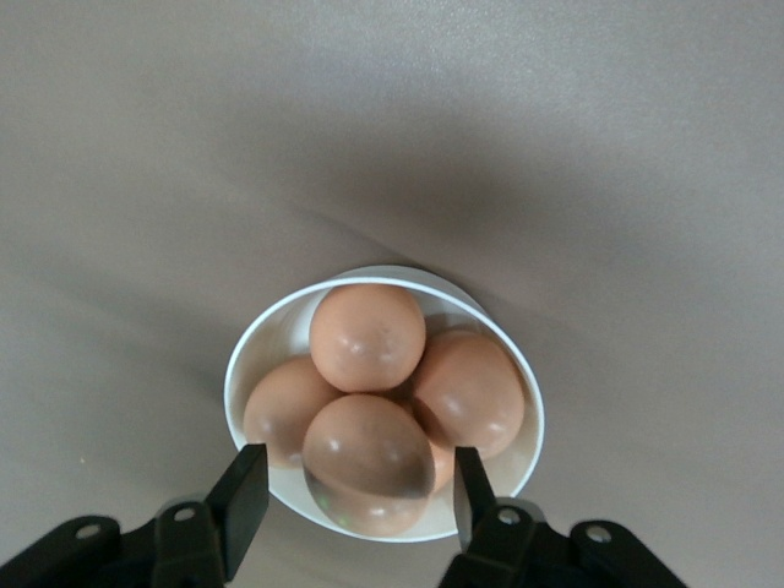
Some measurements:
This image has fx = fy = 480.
Prompt: Quick check: width of the egg at (365, 325)?
1. 2 centimeters 2. 1 centimeter 3. 6 centimeters 4. 4 centimeters
Response: 4. 4 centimeters

